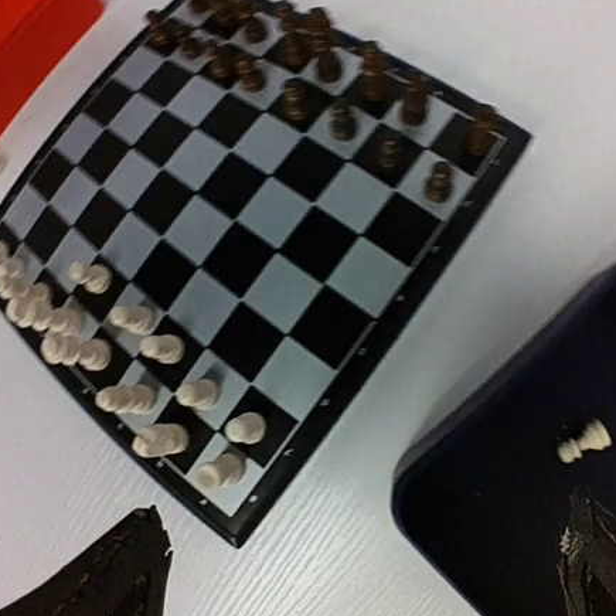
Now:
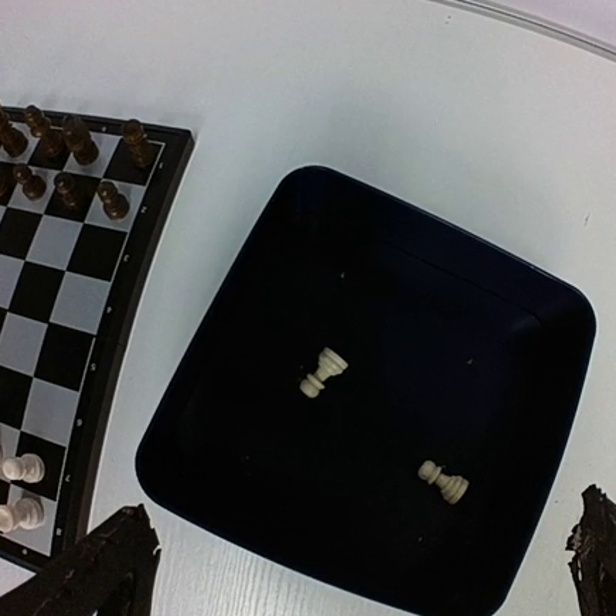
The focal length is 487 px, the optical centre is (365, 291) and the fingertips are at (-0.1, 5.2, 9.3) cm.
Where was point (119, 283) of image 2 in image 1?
[420, 274]
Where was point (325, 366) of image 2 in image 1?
[590, 437]
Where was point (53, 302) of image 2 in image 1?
[335, 263]
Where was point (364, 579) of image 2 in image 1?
out of view
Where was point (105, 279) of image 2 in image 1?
[404, 262]
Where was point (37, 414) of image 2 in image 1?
[277, 374]
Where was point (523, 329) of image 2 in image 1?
out of view
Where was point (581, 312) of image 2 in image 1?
out of view
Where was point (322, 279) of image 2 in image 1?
[615, 347]
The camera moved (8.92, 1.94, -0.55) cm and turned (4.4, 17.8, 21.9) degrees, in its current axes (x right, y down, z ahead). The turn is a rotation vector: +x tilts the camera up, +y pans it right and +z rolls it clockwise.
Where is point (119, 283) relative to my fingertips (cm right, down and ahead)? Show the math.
In image 1: (420, 274)
Lens distortion: too large to triangulate
Depth by eye ~ 25.3 cm
Right of the camera ~ -13.9 cm
Down from the camera ~ -0.5 cm
From the fingertips = (right, down, depth) - fingertips = (-13.9, -0.5, 25.3) - (-0.1, 5.2, 9.3) = (-13.8, -5.7, 16.0) cm
Between the fingers? no
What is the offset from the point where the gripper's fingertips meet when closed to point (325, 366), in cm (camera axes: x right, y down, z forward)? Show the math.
In image 1: (590, 437)
Lens distortion: too large to triangulate
Depth by eye ~ 25.7 cm
Right of the camera = (x - centre x) * depth / focal length = (325 - 365) * 25.7 / 487 = -2.1 cm
Down from the camera = (y - centre y) * depth / focal length = (366 - 291) * 25.7 / 487 = 4.0 cm
From the fingertips = (right, down, depth) - fingertips = (-2.1, 4.0, 25.7) - (-0.1, 5.2, 9.3) = (-2.0, -1.2, 16.4) cm
Between the fingers? no
